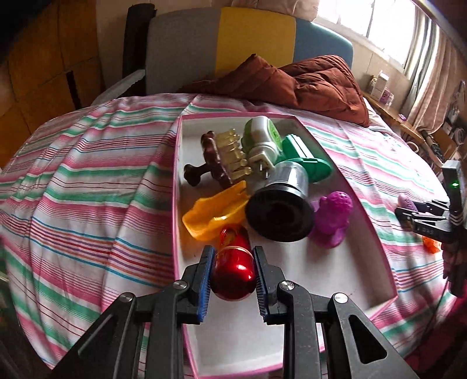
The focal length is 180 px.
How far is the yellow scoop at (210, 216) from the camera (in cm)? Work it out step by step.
Physical size ≈ 6.0 cm
Edges: (188, 231), (246, 193)
Apparent size = √((246 − 188)² + (231 − 193)²) = 69 px
Distance from the camera = focal length × physical size / apparent size = 180 × 6.0 / 69 = 15.7 cm
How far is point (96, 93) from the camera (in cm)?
77.9
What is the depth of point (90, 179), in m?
0.196
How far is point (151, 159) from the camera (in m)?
0.219
